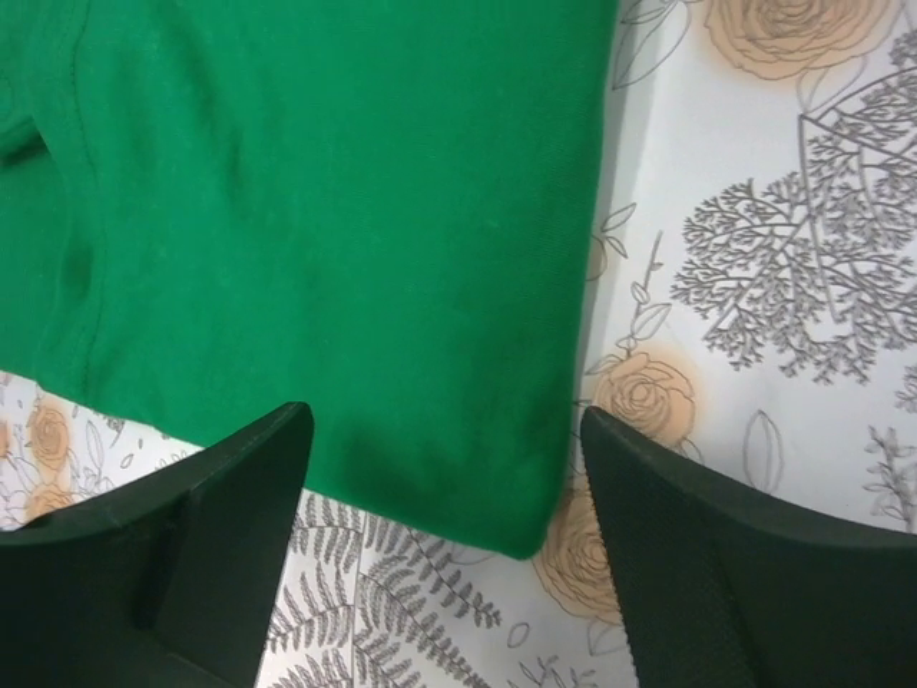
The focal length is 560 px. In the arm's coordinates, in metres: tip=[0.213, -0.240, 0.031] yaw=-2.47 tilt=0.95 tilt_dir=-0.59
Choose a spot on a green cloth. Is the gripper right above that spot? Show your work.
Green cloth: at (317, 201)
Going straight down, the gripper lands at: (444, 416)
Error right in the picture: about -0.043 m
Error up in the picture: about 0.063 m
Picture right, in the arm's axes = (cos(yaw), sin(yaw)) = (cos(-2.47), sin(-2.47)) = (-0.783, -0.622)
Picture up, in the arm's axes = (-sin(yaw), cos(yaw)) = (0.622, -0.783)
Move = error right * picture right + error up * picture up = -0.043 * (-0.783, -0.622) + 0.063 * (0.622, -0.783) = (0.073, -0.023) m
Goal = tip + move = (0.213, -0.240) + (0.073, -0.023) = (0.286, -0.263) m
Distance to move = sqrt(0.073^2 + (-0.023)^2) = 0.077 m
Lined up (within 0.02 m)? 0.077 >= 0.02, so no
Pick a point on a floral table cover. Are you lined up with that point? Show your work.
Floral table cover: at (750, 337)
Going straight down, the gripper lands at: (444, 416)
Error right in the picture: about 0.074 m
Error up in the picture: about 0.021 m
Picture right, in the arm's axes = (cos(yaw), sin(yaw)) = (cos(-2.47), sin(-2.47)) = (-0.783, -0.622)
Picture up, in the arm's axes = (-sin(yaw), cos(yaw)) = (0.622, -0.783)
Move = error right * picture right + error up * picture up = 0.074 * (-0.783, -0.622) + 0.021 * (0.622, -0.783) = (-0.045, -0.062) m
Goal = tip + move = (0.213, -0.240) + (-0.045, -0.062) = (0.168, -0.302) m
Distance to move = sqrt((-0.045)^2 + (-0.062)^2) = 0.077 m
Lined up (within 0.02 m)? 0.077 >= 0.02, so no
